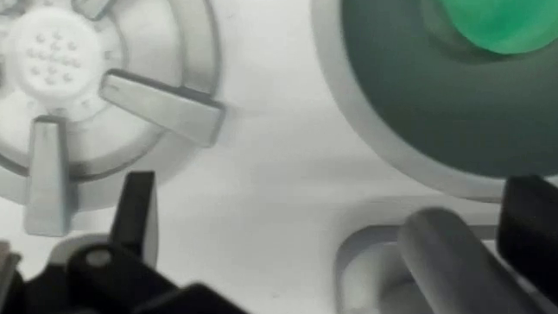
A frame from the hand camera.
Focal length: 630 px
Compute the norm of the vector from the grey sink located at (328,15) to the spot at pixel (100,80). Use a full sentence. -> A string stretched from the grey sink located at (328,15) to the spot at pixel (100,80) would measure 0.098 m.
The grey sink located at (328,15) — depth? Use a full sentence. -> The grey sink located at (328,15) sits 0.262 m from the camera.
For this image, determine the depth of the spot at pixel (100,80). Use a full sentence. -> The estimated depth of the spot at pixel (100,80) from the camera is 0.258 m.
How far does the camera sit from the spot at pixel (339,78)? Use a full sentence. -> From the viewpoint of this photo, the spot at pixel (339,78) is 0.267 m away.
Measure the spot at pixel (108,12) to the spot at pixel (182,212), straight line. Use a full sentence. -> In the real scene, the spot at pixel (108,12) and the spot at pixel (182,212) are separated by 0.096 m, point to point.
Estimate depth: the spot at pixel (108,12). Use a full sentence. -> From where the picture was taken, the spot at pixel (108,12) is about 0.256 m away.
i need the depth for the spot at pixel (182,212)
Use a full sentence. -> The camera sees the spot at pixel (182,212) at a depth of 0.290 m.
